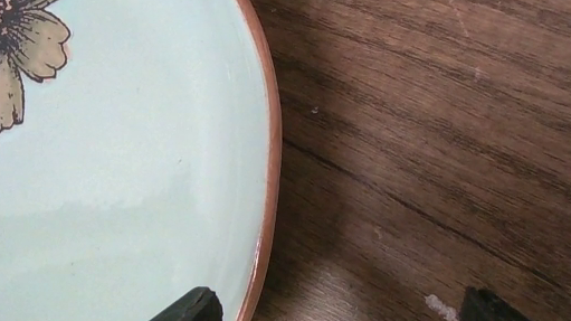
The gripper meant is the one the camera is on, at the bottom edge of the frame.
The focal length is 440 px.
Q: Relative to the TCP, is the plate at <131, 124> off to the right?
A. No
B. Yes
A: A. No
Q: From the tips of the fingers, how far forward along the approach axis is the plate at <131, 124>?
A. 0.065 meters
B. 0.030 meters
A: A. 0.065 meters
